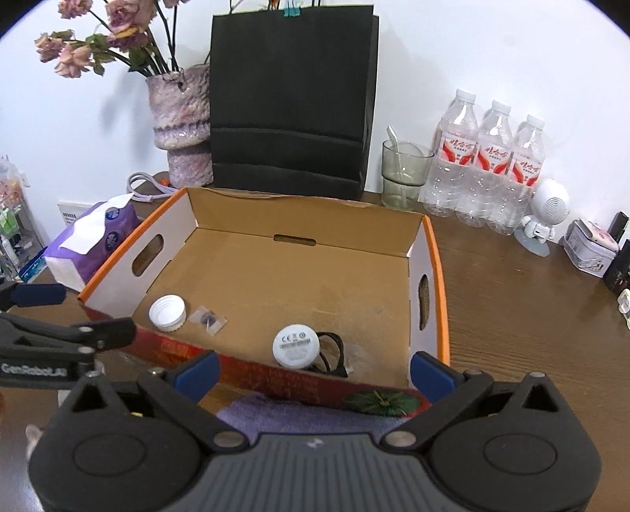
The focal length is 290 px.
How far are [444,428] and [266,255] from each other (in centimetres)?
33.4

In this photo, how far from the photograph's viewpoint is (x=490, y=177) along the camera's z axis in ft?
1.266

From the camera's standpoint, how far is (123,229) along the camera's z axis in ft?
1.112

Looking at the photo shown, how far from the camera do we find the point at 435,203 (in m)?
0.458

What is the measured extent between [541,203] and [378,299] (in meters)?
0.350

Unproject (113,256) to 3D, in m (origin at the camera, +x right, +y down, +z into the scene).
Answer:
(-0.213, -0.029, 0.255)

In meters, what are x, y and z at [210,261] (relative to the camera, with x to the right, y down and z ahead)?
(-0.136, -0.030, 0.362)

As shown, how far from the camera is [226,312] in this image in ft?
0.995

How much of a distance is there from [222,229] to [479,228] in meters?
0.429

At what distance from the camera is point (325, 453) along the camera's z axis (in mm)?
52

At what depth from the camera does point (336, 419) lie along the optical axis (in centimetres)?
20.8

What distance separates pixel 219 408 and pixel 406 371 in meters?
0.173

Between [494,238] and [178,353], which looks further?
[494,238]

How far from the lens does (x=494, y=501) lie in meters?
0.032

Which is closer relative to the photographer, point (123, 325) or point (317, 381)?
point (123, 325)

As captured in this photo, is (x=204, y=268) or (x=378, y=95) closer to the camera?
(x=204, y=268)

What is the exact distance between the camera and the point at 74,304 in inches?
11.71

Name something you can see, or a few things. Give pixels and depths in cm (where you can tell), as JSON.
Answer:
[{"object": "glass", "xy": [406, 173]}, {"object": "black paper bag", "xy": [291, 99], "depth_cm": 35.3}, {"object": "purple cloth", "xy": [307, 416], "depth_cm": 20.9}, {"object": "coiled black cable", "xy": [333, 355]}, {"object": "round white puck", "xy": [295, 345], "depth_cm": 24.4}, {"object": "wooden table", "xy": [532, 315], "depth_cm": 31.3}]
